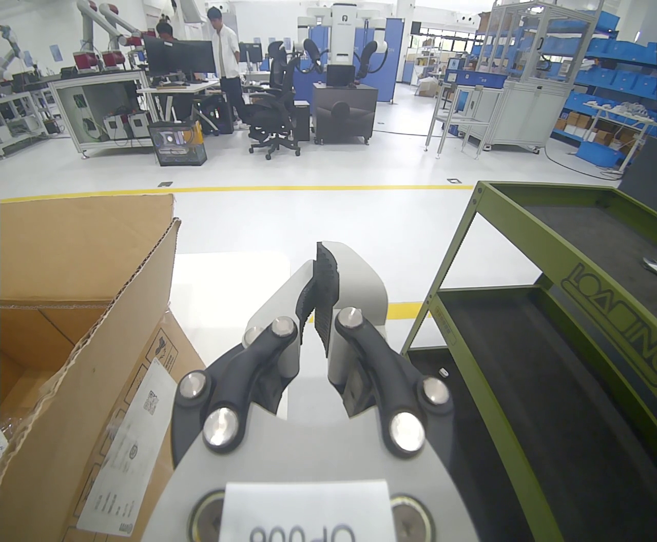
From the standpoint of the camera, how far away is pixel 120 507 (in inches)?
6.94

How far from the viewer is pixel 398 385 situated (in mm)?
68

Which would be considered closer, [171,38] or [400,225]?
[400,225]

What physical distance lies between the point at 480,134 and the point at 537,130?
3.167ft

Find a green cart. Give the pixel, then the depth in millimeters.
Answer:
[513,360], 565 millimeters

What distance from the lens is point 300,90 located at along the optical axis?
320.7 cm

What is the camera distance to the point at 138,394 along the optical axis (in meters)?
0.213

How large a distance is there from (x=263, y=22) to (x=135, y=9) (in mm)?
2208

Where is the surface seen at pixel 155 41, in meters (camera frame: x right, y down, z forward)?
(-1.837, -2.575, 2.631)

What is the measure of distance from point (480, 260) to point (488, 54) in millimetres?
4354

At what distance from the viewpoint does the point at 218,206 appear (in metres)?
2.012

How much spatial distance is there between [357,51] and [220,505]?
3696 mm

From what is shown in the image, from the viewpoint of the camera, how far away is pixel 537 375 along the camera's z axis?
21.08 inches

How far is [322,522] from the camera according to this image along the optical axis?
0.144 ft

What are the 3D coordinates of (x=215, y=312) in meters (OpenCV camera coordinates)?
(-0.185, 0.089, 0.450)

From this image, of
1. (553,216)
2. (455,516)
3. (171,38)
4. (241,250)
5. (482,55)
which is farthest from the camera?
(482,55)

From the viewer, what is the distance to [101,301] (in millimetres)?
277

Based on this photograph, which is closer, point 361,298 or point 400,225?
point 361,298

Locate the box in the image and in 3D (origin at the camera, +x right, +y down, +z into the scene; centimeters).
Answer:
[77,307], at (-28.1, 5.1, 28.0)
